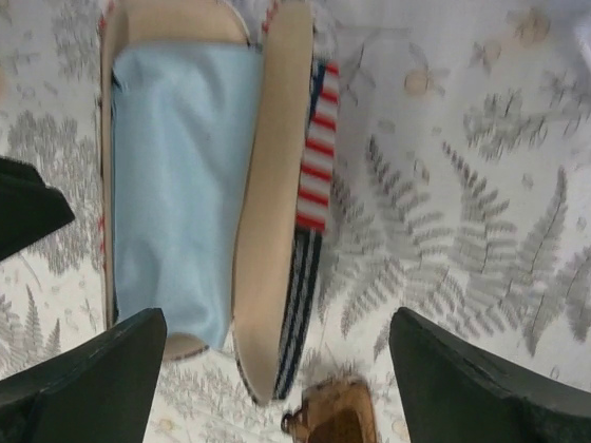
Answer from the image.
Sideways, where's the light blue cloth seen at (188,87) compared to the fingertips?
A. left 1.4 in
B. right 1.4 in
Answer:
A
How far should I advance the hand so its fingertips are level with the light blue cloth seen at (188,87)?
A. 1.9 in
B. 1.1 in
C. 3.3 in
D. 6.0 in
Answer:
C
